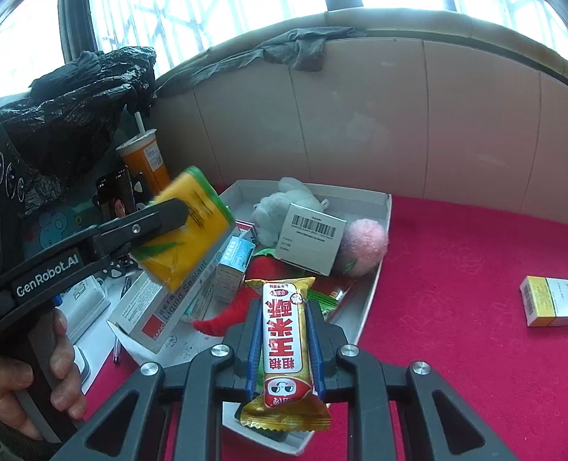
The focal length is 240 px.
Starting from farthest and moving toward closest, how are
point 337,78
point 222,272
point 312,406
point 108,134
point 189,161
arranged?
1. point 189,161
2. point 108,134
3. point 337,78
4. point 222,272
5. point 312,406

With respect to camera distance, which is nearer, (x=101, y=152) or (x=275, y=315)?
(x=275, y=315)

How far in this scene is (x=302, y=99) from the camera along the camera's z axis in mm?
326

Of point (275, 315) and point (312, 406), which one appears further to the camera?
point (275, 315)

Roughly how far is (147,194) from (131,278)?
5.43 inches

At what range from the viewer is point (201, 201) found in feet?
0.511

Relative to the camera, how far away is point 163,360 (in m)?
0.205

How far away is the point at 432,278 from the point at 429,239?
0.068 meters

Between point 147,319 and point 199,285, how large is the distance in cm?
6.7

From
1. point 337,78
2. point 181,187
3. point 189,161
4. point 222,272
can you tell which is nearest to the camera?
point 181,187

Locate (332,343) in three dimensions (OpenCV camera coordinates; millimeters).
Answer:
(19, 44, 84)

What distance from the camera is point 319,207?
309 mm

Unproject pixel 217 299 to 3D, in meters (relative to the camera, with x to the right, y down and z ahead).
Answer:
(-0.073, 0.075, 0.247)

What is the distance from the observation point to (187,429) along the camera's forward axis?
41mm

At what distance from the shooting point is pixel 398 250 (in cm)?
27.0

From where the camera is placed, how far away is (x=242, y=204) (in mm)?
414

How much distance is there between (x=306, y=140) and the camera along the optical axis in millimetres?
370

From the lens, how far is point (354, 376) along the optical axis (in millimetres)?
65

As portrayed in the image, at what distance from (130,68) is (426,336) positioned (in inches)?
23.91

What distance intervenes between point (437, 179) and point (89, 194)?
61.8cm

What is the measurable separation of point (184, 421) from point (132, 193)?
1.176ft

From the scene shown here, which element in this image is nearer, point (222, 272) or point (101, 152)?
point (222, 272)

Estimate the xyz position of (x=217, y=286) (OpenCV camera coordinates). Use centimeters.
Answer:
(-6.8, 5.6, 23.1)
